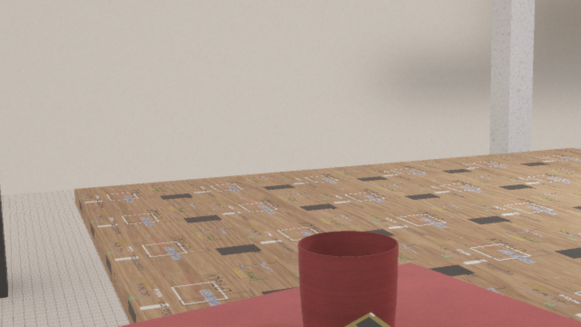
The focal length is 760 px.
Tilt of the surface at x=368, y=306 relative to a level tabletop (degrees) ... 87
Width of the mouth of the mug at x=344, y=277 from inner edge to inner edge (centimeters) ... 8.5
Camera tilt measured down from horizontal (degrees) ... 9
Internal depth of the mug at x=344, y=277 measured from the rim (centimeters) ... 8.0
